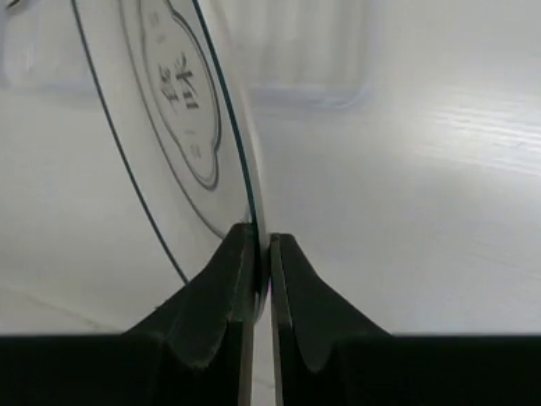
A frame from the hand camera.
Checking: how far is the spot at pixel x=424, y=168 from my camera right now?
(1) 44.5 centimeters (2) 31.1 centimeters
1
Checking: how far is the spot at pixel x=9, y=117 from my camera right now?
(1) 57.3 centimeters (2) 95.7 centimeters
1
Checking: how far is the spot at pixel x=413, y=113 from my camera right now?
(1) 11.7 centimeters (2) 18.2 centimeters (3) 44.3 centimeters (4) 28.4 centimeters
3
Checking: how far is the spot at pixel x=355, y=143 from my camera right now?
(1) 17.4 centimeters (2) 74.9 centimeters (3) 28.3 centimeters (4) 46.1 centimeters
4
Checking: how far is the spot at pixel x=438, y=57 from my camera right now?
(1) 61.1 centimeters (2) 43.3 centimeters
2
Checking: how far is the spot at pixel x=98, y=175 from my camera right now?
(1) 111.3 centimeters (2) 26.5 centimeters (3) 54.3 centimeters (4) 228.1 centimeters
3
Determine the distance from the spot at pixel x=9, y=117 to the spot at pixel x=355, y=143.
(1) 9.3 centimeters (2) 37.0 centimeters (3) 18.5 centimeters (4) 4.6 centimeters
2
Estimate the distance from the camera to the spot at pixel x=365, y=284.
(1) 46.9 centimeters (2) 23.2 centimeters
1
